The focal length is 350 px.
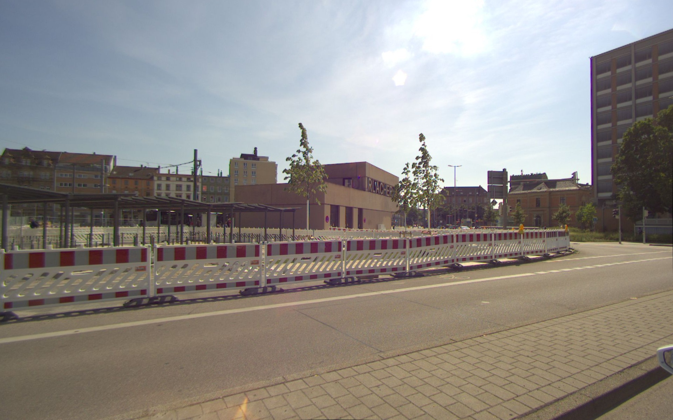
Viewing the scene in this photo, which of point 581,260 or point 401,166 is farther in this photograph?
point 401,166

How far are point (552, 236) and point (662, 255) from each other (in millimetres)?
4033

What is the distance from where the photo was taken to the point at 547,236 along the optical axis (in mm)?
15654

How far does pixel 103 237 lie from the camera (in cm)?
2161

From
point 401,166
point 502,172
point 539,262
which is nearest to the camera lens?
point 539,262

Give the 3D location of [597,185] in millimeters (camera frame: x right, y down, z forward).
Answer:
(56858, -5699, 75970)

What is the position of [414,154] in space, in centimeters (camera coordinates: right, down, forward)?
(385, -284, 1762)

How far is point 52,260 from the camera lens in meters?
5.83

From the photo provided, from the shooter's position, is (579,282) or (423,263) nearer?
(579,282)

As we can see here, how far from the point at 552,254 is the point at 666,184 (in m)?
42.8

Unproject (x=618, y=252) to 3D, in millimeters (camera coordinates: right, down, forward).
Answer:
(12837, 1783, 15875)

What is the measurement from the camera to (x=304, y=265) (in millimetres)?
10937

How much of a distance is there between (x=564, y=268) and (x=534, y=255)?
3685mm

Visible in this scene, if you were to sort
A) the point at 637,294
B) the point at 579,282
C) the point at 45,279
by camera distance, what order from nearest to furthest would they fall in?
the point at 637,294
the point at 579,282
the point at 45,279

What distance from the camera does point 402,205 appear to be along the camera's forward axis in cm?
2363

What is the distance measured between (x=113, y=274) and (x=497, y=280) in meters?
11.1

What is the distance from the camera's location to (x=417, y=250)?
17223mm

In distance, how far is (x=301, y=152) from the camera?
1544 centimetres

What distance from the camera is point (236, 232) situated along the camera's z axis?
1026 inches

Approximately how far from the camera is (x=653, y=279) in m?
8.33

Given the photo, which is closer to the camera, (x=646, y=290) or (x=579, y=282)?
(x=646, y=290)

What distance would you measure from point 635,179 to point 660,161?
10.6 feet

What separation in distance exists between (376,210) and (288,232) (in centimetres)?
1658
